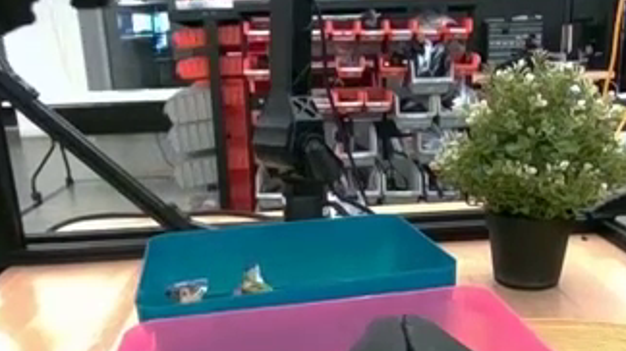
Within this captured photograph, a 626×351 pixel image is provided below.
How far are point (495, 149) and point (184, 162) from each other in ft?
6.49

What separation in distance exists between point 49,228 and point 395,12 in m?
1.61

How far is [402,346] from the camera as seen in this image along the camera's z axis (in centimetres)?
8.9

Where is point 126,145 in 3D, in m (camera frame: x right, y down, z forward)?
(-1.068, -0.165, 3.669)

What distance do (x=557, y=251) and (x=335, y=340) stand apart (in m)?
0.27

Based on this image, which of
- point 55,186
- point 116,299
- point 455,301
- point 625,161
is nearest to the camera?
point 455,301

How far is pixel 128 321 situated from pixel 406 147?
1681 mm

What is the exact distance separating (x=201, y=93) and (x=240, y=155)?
0.923 ft

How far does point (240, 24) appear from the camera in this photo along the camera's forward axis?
7.687 feet

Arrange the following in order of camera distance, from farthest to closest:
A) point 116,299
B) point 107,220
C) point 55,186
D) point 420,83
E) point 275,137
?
point 55,186 > point 420,83 > point 107,220 > point 275,137 > point 116,299

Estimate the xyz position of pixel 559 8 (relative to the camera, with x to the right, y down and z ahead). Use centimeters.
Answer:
(142.0, -95.7, 363.4)

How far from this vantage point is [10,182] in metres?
0.74

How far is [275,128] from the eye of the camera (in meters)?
0.73

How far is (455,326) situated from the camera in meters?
0.44

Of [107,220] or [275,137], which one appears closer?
[275,137]

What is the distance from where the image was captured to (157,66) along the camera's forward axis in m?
4.31

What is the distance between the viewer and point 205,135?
238.1cm

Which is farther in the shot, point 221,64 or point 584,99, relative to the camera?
point 221,64

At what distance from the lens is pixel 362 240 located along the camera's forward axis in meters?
0.63

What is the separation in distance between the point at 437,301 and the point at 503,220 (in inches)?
7.29

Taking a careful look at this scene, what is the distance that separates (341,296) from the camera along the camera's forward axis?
1.522 ft

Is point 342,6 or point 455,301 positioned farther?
point 342,6

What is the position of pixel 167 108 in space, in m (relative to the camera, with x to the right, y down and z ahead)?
(-0.542, -0.244, 2.391)
